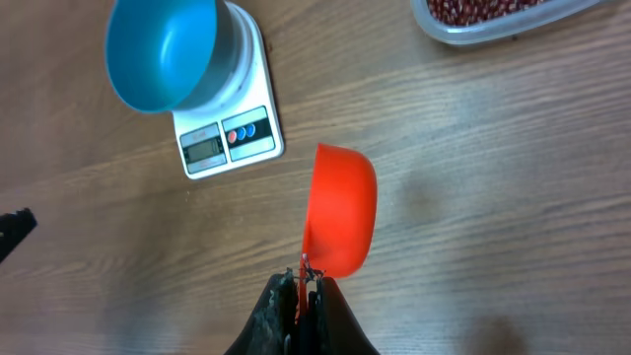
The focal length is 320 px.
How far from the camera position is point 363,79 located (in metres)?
0.358

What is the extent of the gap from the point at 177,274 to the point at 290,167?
0.239 meters

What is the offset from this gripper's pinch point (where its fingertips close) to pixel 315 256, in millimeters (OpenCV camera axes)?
(1, -4, 29)

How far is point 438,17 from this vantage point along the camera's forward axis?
28.1 cm

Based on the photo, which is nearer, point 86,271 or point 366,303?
point 366,303

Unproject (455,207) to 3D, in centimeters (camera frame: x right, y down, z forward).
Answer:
(14.2, 3.1, 31.8)

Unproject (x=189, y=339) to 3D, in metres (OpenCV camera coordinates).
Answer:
(-0.175, 0.233, 0.452)

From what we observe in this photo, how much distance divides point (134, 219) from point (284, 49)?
348mm

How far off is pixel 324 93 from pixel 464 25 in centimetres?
15.9

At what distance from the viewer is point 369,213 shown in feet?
0.415

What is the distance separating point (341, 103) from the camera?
0.368 m

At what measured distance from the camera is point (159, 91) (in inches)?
16.04

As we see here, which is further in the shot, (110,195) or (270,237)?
(110,195)

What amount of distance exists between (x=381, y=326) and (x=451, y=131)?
0.219 meters

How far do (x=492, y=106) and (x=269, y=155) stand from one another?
243 mm

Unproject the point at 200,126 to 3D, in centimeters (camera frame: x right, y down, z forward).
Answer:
(-14.8, -6.5, 42.2)

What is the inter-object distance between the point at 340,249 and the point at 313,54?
313 mm

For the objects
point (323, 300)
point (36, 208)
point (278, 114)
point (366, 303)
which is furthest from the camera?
point (36, 208)

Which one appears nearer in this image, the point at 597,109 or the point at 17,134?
the point at 597,109

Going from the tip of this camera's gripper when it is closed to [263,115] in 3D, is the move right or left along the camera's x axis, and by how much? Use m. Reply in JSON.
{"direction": "left", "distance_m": 0.059}

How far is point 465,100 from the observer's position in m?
0.316

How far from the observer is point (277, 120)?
1.276 ft

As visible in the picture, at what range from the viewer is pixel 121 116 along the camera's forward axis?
51.7 cm

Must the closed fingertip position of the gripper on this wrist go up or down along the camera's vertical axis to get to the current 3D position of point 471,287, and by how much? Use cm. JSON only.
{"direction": "down", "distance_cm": 7.4}

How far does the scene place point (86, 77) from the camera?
55.6 cm

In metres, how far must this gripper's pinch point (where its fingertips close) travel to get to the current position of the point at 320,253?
0.030

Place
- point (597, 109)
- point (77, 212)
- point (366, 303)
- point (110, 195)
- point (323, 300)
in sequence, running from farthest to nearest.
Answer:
point (77, 212) > point (110, 195) > point (366, 303) > point (597, 109) > point (323, 300)
